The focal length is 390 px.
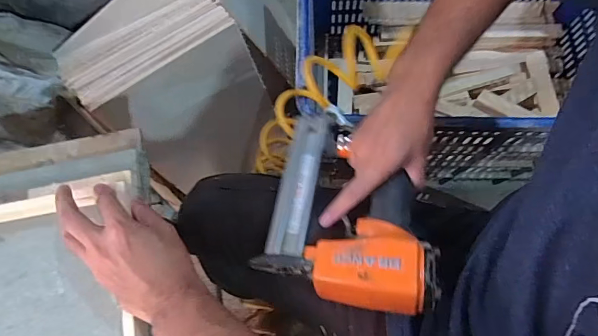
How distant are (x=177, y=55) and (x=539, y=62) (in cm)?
73.5

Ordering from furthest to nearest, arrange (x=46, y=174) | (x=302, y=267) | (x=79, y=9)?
(x=79, y=9) > (x=46, y=174) > (x=302, y=267)

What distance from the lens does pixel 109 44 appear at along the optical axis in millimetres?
576

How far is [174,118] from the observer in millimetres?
673

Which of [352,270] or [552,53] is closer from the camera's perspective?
[352,270]

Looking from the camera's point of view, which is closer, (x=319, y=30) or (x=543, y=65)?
(x=543, y=65)

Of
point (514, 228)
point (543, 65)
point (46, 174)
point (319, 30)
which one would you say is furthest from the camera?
point (319, 30)

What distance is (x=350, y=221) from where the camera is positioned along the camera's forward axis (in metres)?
0.40

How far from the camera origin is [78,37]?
56.8 centimetres

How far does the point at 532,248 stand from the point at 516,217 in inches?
2.01

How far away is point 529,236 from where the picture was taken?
0.29 meters

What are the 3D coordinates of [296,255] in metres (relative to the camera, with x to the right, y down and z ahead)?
(-0.003, 0.085, 0.381)

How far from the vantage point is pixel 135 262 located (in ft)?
1.08

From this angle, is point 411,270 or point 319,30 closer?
point 411,270

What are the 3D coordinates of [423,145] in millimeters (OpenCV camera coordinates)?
(121, -22, 385)

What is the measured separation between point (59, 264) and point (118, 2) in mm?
370

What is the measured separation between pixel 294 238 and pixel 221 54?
1.175ft

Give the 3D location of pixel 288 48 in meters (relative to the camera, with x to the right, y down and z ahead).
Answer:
(-0.025, -0.270, 0.890)

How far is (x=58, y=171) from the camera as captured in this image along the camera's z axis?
42.3cm

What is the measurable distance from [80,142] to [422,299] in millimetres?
396

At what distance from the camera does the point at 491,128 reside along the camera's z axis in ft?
1.72

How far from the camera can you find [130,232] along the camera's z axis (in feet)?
1.10

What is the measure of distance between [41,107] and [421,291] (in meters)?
0.60
